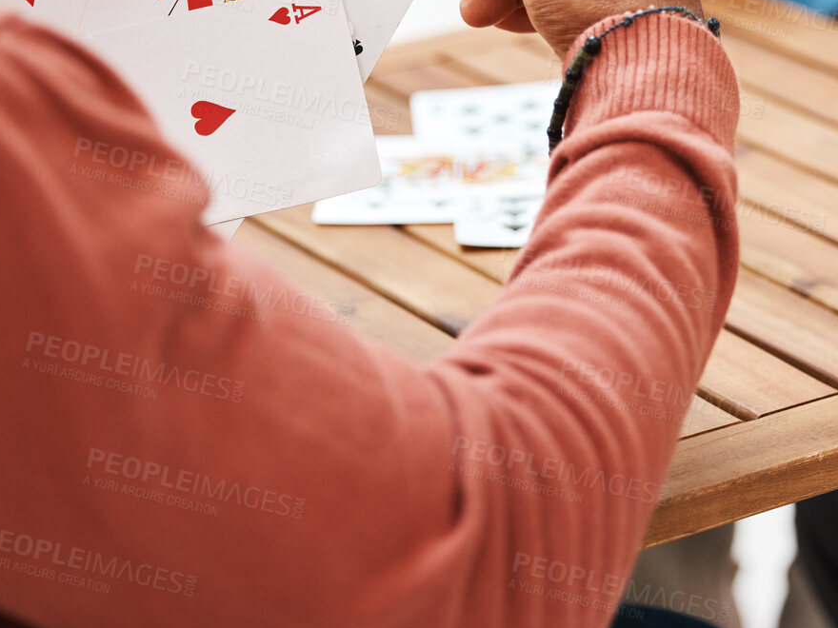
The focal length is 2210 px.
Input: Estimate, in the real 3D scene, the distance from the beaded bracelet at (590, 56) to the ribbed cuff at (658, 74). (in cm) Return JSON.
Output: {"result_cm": 2.6}
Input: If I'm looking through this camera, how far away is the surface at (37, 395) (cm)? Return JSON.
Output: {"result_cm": 54.6}
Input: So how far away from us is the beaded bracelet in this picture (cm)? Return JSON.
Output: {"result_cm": 67.9}
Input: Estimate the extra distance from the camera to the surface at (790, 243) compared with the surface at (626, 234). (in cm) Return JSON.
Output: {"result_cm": 19.3}
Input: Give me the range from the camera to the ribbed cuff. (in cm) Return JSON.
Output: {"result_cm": 66.5}
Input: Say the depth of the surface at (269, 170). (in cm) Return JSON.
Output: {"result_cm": 72.6}
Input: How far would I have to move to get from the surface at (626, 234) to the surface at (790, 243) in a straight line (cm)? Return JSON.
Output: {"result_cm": 20.2}
